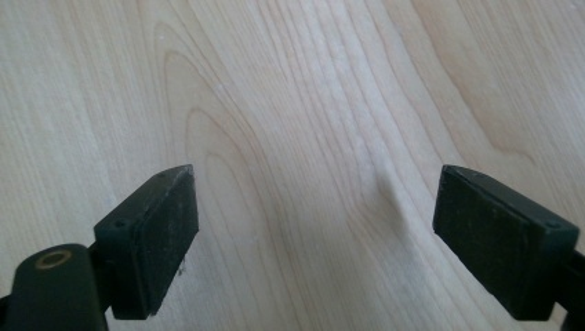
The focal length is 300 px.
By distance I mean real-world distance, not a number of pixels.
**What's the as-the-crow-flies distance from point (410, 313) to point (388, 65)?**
Roughly 107 mm

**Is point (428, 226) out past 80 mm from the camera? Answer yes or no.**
Yes

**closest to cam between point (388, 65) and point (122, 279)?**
Point (122, 279)

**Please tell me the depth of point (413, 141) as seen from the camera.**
Roughly 131 mm

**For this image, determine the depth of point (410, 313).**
Roughly 124 mm

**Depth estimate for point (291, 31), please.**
Roughly 137 mm

